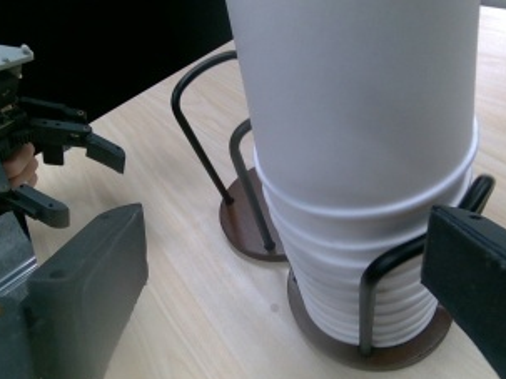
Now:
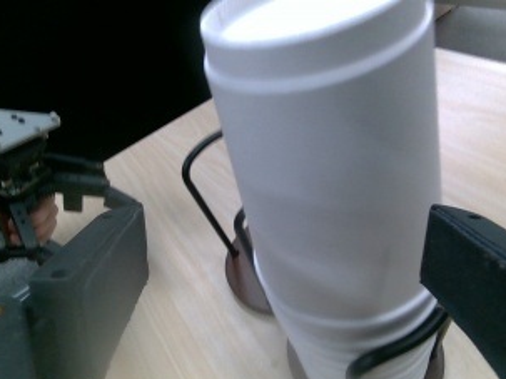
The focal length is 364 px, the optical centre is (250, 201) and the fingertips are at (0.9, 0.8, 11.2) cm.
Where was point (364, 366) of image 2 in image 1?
[382, 268]
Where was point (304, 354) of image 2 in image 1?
[307, 283]
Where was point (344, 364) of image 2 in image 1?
[356, 279]
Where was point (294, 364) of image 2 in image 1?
[296, 305]
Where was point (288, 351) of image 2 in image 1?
[288, 293]
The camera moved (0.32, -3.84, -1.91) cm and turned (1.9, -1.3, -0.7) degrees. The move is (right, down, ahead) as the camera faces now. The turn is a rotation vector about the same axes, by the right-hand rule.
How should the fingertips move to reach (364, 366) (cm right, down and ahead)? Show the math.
Match in image 1: (382, 268)
Lens distortion: small
With the camera's turn undone = (382, 268) rotated by (-1.9, 1.3, 0.7) degrees = (391, 283)
Shift in y = 283 - 366 = -83 px
Pixels from centre = 283 - 201 = 82 px
Depth = (focal length * move down - pixels from centre * move ahead) / shift = (364 * (-3.84) - 82 * (-1.91)) / (-83) = (-1397.76 - (-156.62)) / (-83) = -1241.14 / (-83) = 15.0 cm
Right of the camera = (x - centre x) * depth / focal length = (364 - 250) * 15.0 / 364 = 4.7 cm
Down from the camera = (y - centre y) * depth / focal length = (366 - 201) * 15.0 / 364 = 6.8 cm
From the fingertips = (right, down, depth) - fingertips = (4.7, 6.8, 15.0) - (0.9, 0.8, 11.2) = (3.8, 6.0, 3.8) cm
Between the fingers? no
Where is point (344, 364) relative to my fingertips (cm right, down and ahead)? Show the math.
Match in image 1: (356, 279)
Lens distortion: small
With the camera's turn undone = (356, 279) rotated by (-1.9, 1.3, 0.7) degrees = (365, 294)
Shift in y = 294 - 364 = -70 px
Pixels from centre = 294 - 201 = 93 px
Depth = (focal length * move down - pixels from centre * move ahead) / shift = (364 * (-3.84) - 93 * (-1.91)) / (-70) = (-1397.76 - (-177.63)) / (-70) = -1220.13 / (-70) = 17.4 cm
Right of the camera = (x - centre x) * depth / focal length = (344 - 250) * 17.4 / 364 = 4.5 cm
Down from the camera = (y - centre y) * depth / focal length = (364 - 201) * 17.4 / 364 = 7.8 cm
From the fingertips = (right, down, depth) - fingertips = (4.5, 7.8, 17.4) - (0.9, 0.8, 11.2) = (3.6, 7.0, 6.2) cm
Between the fingers? no
